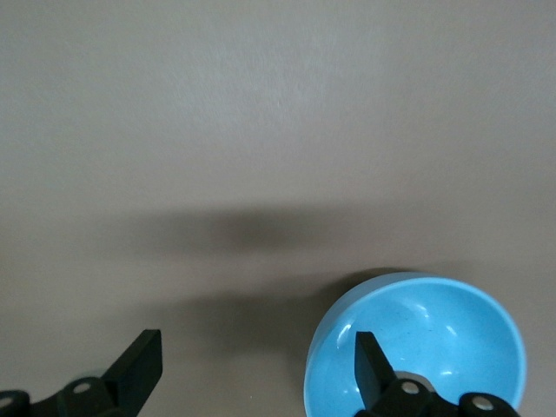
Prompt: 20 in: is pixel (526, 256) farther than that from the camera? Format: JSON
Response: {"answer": false}

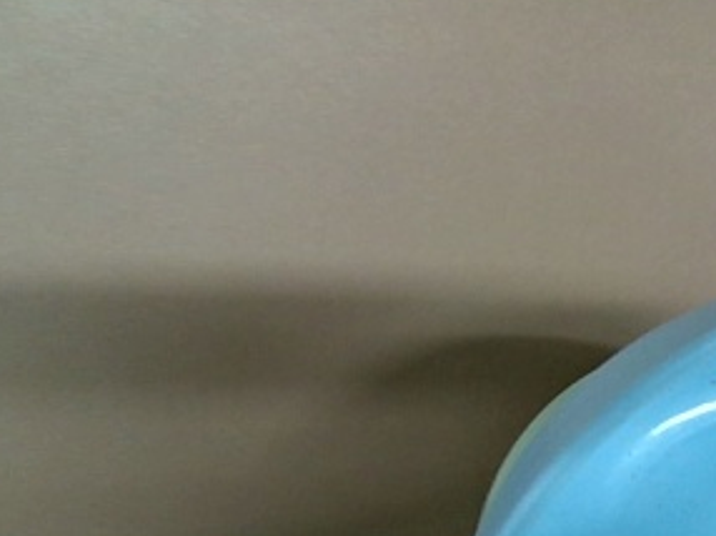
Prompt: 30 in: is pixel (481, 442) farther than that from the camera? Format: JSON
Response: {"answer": false}

